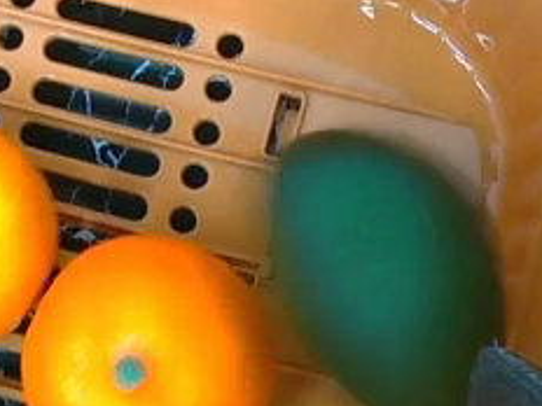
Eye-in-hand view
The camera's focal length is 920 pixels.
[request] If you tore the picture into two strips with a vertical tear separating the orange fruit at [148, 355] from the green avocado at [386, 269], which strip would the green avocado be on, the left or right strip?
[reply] right
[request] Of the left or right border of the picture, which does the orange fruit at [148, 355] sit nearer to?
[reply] left
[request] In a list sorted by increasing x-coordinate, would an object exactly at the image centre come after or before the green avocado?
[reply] before
